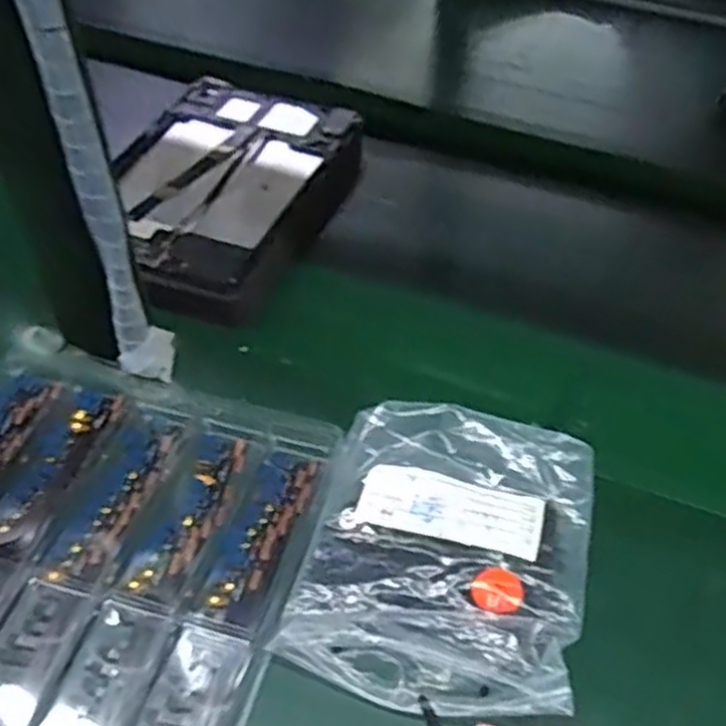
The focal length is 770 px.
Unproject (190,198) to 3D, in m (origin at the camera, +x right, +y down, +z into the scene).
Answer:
(-0.127, -0.112, 0.612)

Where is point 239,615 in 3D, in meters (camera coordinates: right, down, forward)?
(-0.063, 0.130, 0.374)

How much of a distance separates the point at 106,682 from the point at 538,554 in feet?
0.74

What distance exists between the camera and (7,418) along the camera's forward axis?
456 mm

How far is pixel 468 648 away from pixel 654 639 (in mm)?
357

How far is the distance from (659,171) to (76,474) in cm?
83.8

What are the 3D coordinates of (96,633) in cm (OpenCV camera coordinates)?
(-13.2, 13.5, 36.2)

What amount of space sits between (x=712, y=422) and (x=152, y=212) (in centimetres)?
47.8

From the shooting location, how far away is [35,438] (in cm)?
45.0

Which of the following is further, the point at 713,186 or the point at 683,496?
the point at 713,186

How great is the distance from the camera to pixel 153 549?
0.40 m

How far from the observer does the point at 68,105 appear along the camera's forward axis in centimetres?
38.8

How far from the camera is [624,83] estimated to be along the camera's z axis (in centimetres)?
94.7

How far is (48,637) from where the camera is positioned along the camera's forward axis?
364mm

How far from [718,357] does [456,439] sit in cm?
79.5

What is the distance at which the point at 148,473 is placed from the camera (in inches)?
17.35

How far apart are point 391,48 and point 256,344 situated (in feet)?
3.99

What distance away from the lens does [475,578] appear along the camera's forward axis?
0.38 metres

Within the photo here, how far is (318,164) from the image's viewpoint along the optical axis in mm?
656
